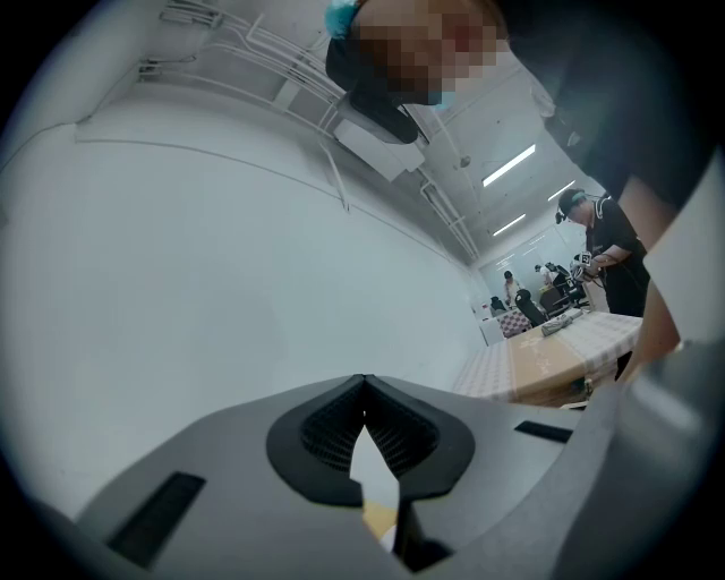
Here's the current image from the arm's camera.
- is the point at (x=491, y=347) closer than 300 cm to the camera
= Yes
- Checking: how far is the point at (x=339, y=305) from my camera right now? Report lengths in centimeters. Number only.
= 67.4
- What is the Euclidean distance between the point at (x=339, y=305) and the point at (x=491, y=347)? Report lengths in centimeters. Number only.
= 155.0
